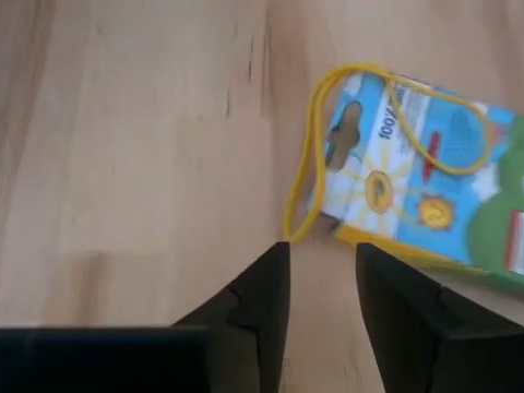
**Given the gripper's current pointing direction, how far ahead of the fingertips is the flat green crayon box at x=465, y=190?
A) 3.4 cm
B) 2.4 cm**
A) 3.4 cm

**Operator question: how far should I jog the arm left/right and up/down to center on the flat green crayon box at x=465, y=190?
A) 5.7 cm right, 1.2 cm up
B) 5.7 cm left, 1.2 cm up**
A) 5.7 cm right, 1.2 cm up

